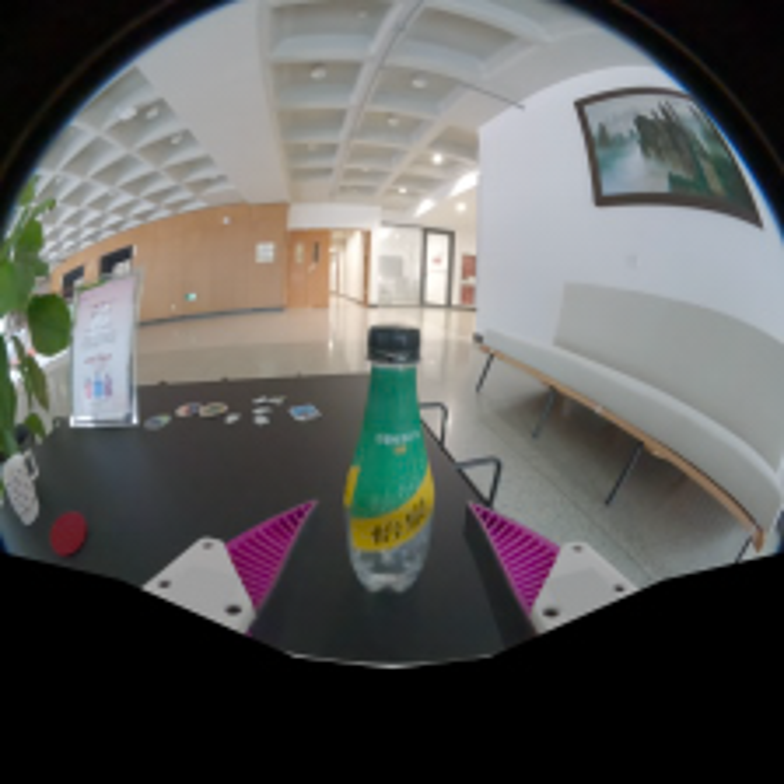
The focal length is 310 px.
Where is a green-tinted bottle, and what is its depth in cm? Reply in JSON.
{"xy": [390, 495], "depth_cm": 17.8}
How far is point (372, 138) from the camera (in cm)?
345.8
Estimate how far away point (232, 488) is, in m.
0.336
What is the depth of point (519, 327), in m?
2.808
